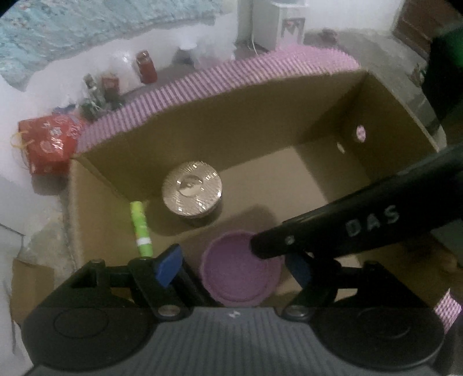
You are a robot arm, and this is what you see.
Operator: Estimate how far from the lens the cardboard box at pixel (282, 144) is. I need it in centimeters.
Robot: 25.5cm
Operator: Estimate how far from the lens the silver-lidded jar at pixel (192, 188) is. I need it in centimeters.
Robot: 20.0cm
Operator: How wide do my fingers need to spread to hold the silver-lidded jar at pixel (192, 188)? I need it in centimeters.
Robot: 5.7cm
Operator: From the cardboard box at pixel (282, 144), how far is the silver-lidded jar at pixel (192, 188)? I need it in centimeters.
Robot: 12.7cm
